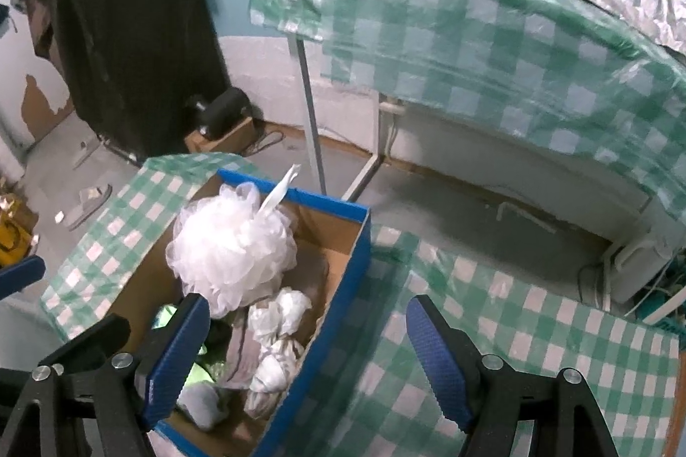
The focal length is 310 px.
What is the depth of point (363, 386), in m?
0.298
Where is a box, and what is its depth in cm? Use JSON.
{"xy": [241, 135], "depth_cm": 115.0}
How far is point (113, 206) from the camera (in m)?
0.548
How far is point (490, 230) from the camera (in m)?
0.819
